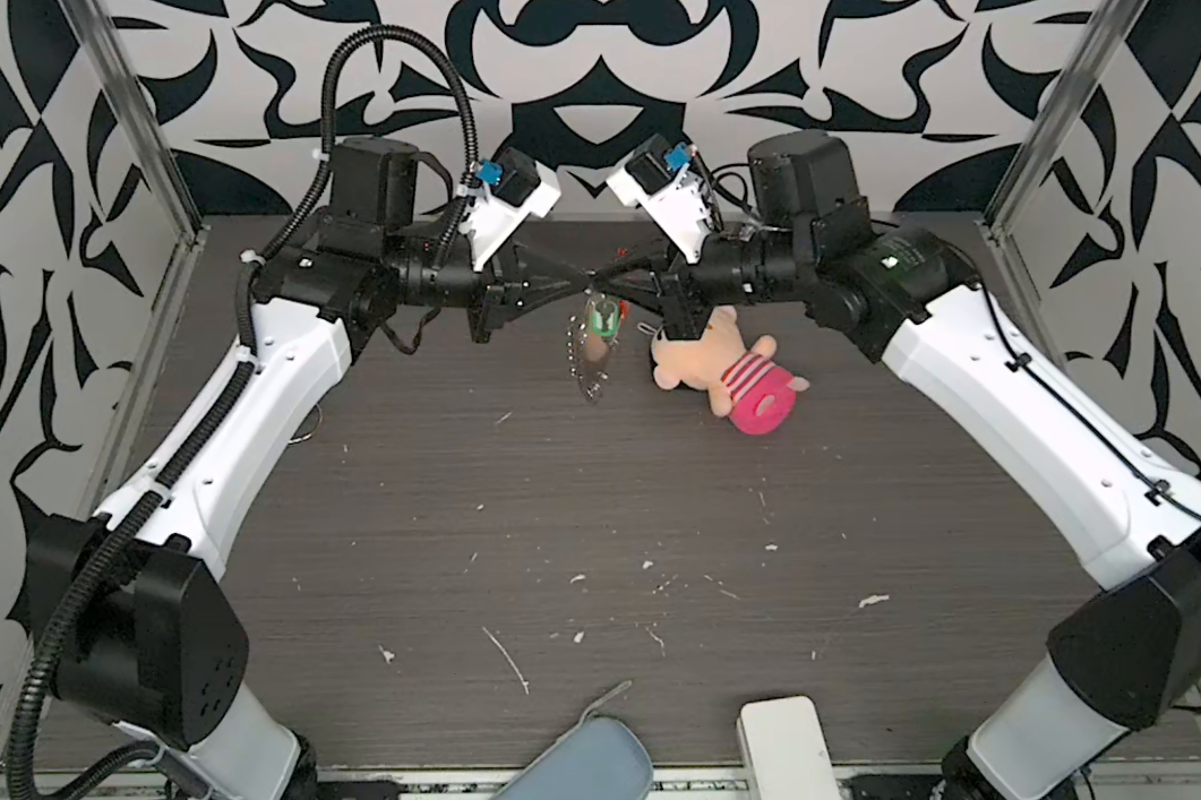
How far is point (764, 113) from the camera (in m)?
1.160
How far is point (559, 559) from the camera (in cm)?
91.4
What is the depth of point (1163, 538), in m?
0.442
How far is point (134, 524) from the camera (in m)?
0.448
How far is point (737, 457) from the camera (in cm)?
99.5
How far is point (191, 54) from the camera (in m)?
1.083
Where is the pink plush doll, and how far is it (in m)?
(745, 386), 0.987 m
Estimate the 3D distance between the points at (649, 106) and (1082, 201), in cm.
57.3
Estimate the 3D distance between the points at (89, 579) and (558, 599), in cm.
56.5
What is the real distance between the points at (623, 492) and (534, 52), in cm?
55.7
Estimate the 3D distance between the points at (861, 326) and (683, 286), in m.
0.138
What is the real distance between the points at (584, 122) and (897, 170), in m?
0.457
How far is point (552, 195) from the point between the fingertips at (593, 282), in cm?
10.7
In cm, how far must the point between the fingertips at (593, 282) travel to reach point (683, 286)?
10.8
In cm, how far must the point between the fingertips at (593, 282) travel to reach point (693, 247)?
11.0
